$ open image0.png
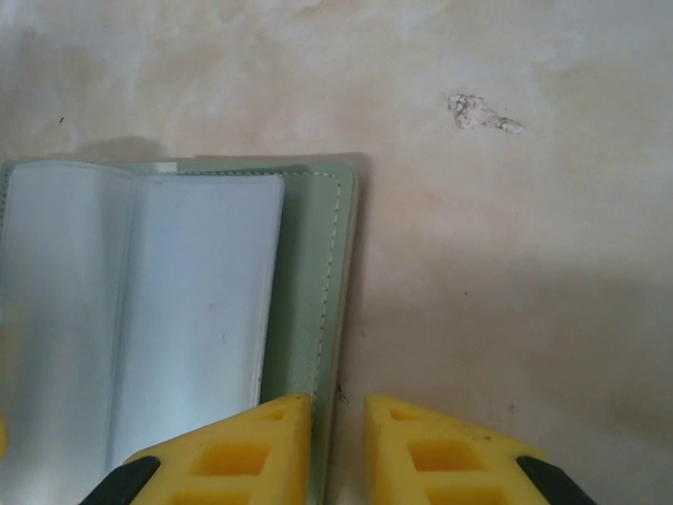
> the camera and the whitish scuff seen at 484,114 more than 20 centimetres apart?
No
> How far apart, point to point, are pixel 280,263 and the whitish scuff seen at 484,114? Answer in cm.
5.5 centimetres
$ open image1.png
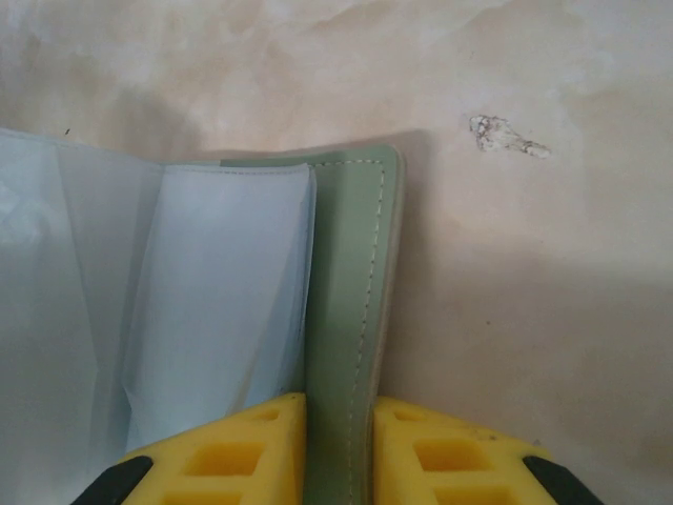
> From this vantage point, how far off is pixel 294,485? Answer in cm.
7.6 centimetres
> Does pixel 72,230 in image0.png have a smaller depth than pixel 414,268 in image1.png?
No
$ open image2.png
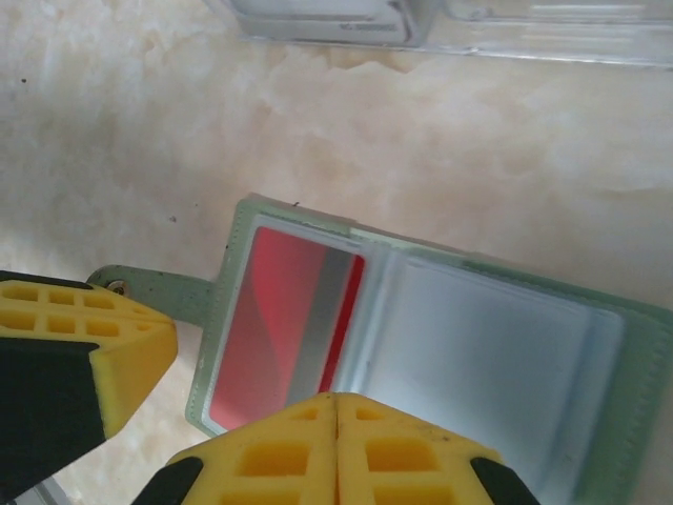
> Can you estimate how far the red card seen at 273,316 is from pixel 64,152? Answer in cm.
21.5 centimetres
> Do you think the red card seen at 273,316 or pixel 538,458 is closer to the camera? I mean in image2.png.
Pixel 538,458
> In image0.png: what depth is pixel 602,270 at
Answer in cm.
7.4 centimetres
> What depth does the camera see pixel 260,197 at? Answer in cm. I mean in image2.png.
18.3 centimetres
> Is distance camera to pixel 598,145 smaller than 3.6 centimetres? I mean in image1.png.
No
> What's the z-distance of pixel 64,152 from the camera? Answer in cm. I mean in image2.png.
27.5 centimetres
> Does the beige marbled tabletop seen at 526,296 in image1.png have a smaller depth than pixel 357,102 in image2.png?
Yes
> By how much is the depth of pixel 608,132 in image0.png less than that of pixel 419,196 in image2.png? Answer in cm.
7.0 centimetres
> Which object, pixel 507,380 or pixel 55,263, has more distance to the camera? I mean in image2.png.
Pixel 55,263
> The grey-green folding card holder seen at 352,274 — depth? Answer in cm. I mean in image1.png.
8.7 centimetres
